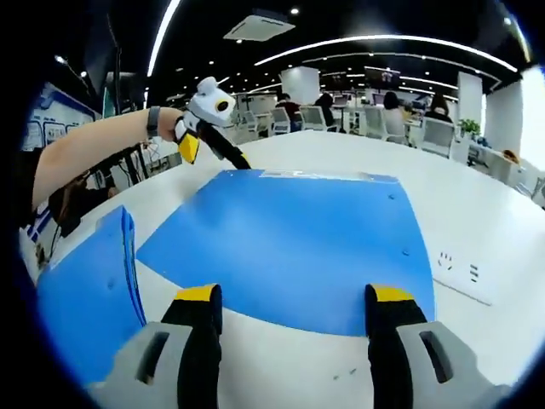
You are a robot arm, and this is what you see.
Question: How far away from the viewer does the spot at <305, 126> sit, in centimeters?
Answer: Estimated at 283.0cm.

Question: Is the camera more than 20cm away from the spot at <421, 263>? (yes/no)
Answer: no

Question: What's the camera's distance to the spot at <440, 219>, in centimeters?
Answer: Roughly 19.2cm.

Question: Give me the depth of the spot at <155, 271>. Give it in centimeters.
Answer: 14.6cm, roughly.

